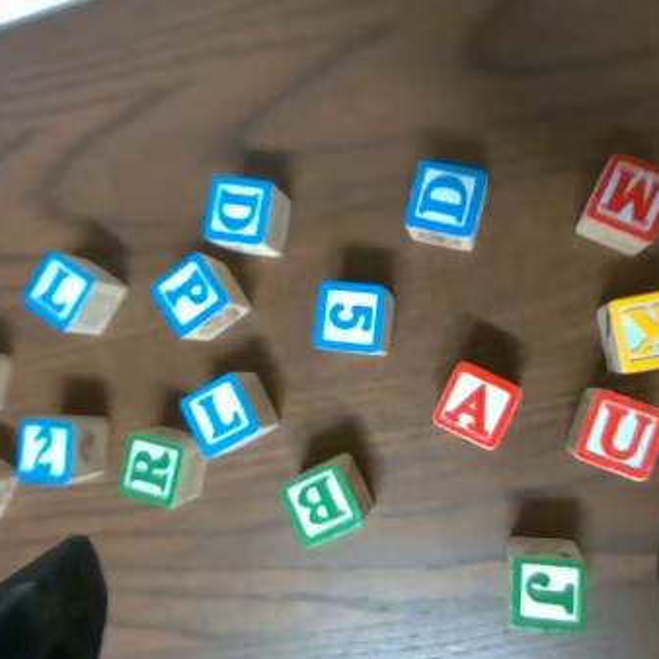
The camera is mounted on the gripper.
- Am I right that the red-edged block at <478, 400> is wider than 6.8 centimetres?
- No
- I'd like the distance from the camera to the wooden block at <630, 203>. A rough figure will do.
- It's roughly 26 centimetres from the lens.
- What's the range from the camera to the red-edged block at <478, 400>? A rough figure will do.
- Maybe 27 centimetres.
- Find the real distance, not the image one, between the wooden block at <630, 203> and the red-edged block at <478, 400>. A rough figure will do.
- About 10 centimetres apart.
